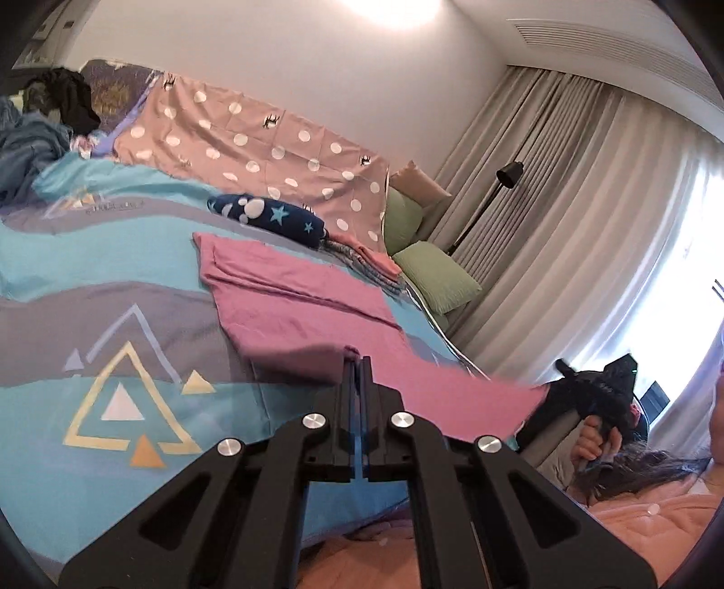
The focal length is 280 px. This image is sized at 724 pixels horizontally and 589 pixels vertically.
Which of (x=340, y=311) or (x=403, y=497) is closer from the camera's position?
(x=403, y=497)

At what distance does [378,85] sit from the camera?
132.4cm

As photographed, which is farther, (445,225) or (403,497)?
(445,225)

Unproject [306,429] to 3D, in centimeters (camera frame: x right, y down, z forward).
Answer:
(-1.5, 3.7, 7.0)

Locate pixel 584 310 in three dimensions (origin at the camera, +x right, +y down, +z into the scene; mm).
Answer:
(1095, 73, 1019)

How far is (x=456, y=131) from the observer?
5.639 feet

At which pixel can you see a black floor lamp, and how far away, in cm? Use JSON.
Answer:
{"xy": [510, 175], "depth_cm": 121.7}

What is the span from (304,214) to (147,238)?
0.445 meters

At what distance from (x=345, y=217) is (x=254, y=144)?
0.587 metres

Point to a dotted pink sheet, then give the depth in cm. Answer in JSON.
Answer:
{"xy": [253, 144], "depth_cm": 109.8}

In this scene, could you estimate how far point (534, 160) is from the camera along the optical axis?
1.255 m

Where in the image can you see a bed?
(90, 326)

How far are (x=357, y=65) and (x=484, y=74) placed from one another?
106.9cm

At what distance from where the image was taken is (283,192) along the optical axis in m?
1.104

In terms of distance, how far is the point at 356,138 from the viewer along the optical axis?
1.486m

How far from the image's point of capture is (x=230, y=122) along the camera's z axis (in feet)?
3.322

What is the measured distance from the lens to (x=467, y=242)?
1.606 metres

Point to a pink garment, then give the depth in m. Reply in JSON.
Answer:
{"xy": [293, 290], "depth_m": 0.498}

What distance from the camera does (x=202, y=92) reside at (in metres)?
0.899

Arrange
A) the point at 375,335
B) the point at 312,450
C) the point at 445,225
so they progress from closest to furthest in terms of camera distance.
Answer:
the point at 312,450 < the point at 375,335 < the point at 445,225

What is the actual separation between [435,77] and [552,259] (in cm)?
137.8
